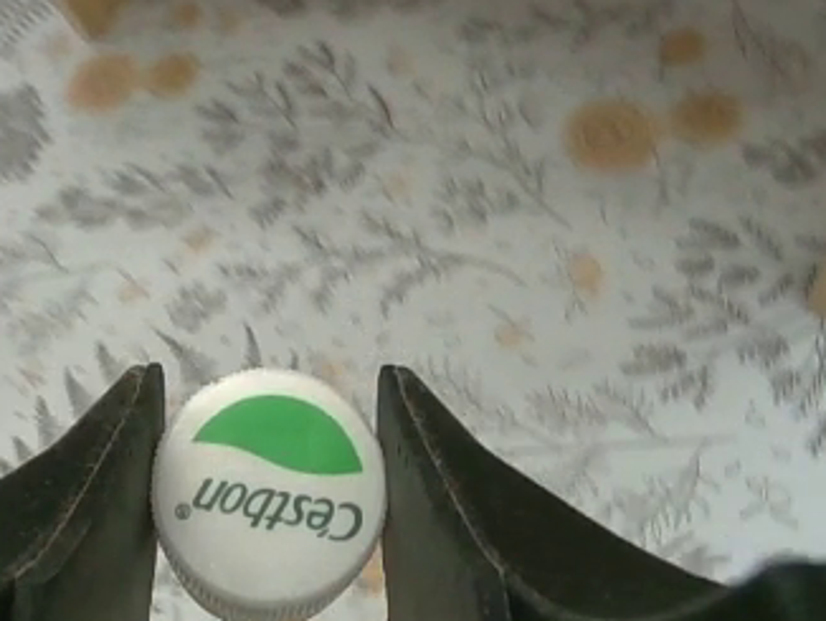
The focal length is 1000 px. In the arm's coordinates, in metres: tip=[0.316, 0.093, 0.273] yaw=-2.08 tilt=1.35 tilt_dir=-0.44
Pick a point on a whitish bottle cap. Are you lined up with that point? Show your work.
Whitish bottle cap: pixel (267, 480)
Where the gripper would land if lowered straight down: (272, 392)
Offset right in the image ≈ 0.004 m
Offset up in the image ≈ -0.018 m
Image right, in the arm's axes = (cos(yaw), sin(yaw)) = (cos(-2.08), sin(-2.08)) = (-0.487, -0.873)
Image up, in the arm's axes = (-sin(yaw), cos(yaw)) = (0.873, -0.487)
Move = offset right · image right + offset up · image up = 0.004 · (-0.487, -0.873) + (-0.018) · (0.873, -0.487) = (-0.018, 0.005) m
New position = tip + move = (0.316, 0.093) + (-0.018, 0.005) = (0.298, 0.098) m
Length of the move = √((-0.018)² + 0.005²) = 0.019 m
Lined up (within 0.02 m)? 0.019 < 0.02, so yes
